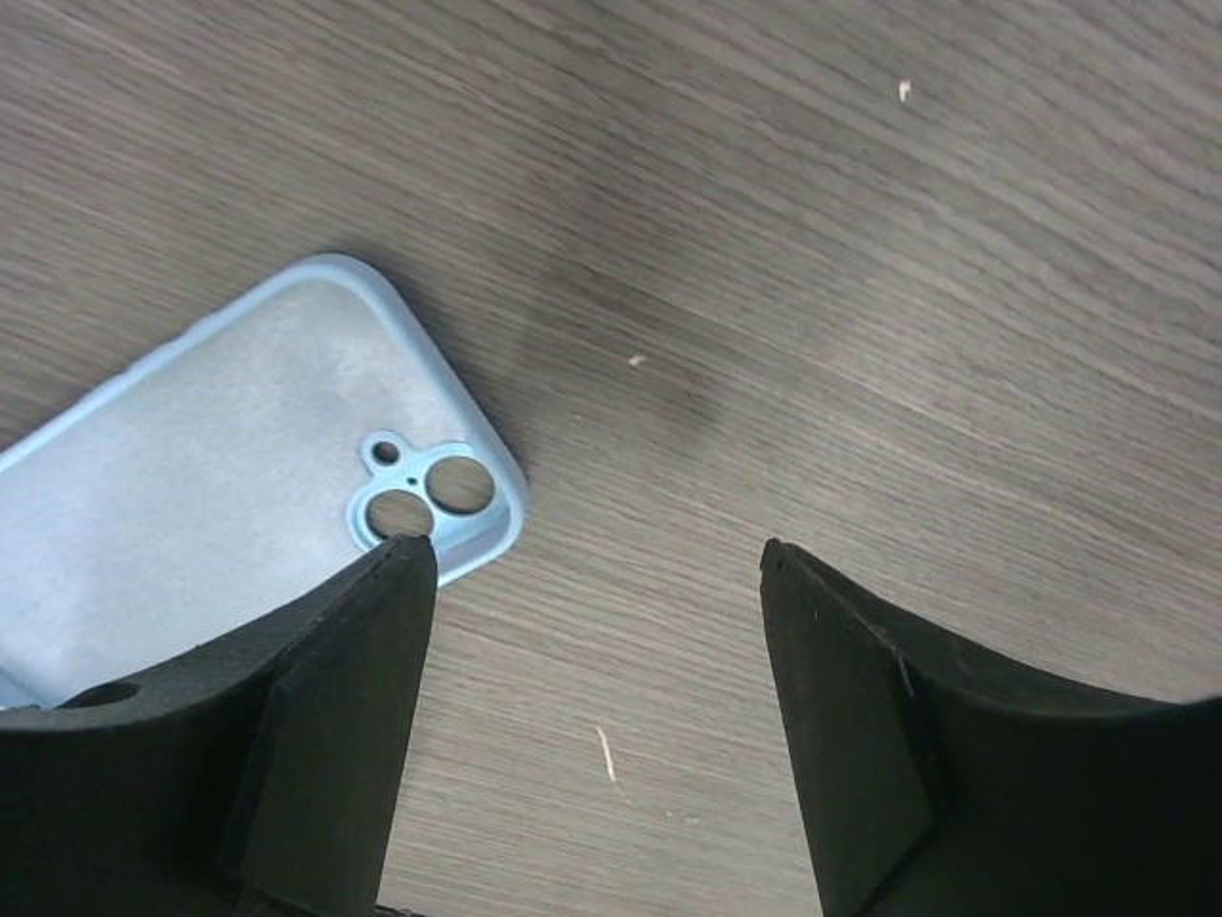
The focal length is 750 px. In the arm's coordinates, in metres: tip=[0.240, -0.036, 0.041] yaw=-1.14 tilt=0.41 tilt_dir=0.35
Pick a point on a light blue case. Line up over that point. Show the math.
Light blue case: at (197, 495)
Spot straight below the gripper: (592, 479)
Offset right in the picture ≈ -0.092 m
Offset up in the picture ≈ -0.002 m
Picture right, in the arm's axes = (cos(yaw), sin(yaw)) = (cos(-1.14), sin(-1.14)) = (0.418, -0.909)
Picture up, in the arm's axes = (-sin(yaw), cos(yaw)) = (0.909, 0.418)
Move = offset right × picture right + offset up × picture up = -0.092 × (0.418, -0.909) + (-0.002) × (0.909, 0.418) = (-0.040, 0.083) m
Target = tip + move = (0.240, -0.036) + (-0.040, 0.083) = (0.200, 0.047) m
Distance to move = √((-0.040)² + 0.083²) = 0.092 m
Lined up before the move (within 0.02 m)? 0.092 ≥ 0.02, so no
